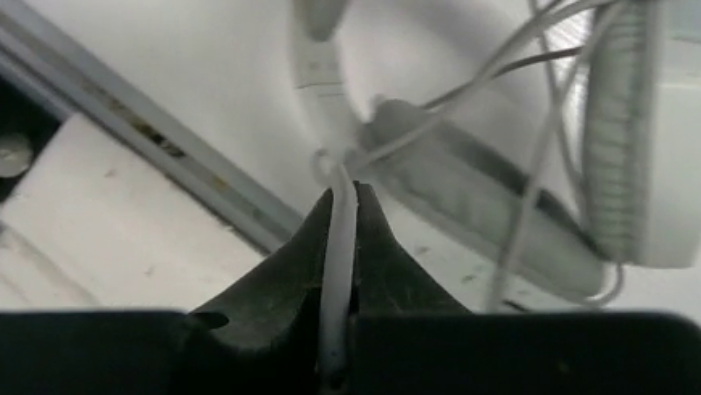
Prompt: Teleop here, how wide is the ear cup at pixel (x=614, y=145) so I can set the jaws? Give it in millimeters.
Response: Roughly 21 millimetres.

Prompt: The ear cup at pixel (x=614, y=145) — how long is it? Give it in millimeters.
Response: Roughly 90 millimetres.

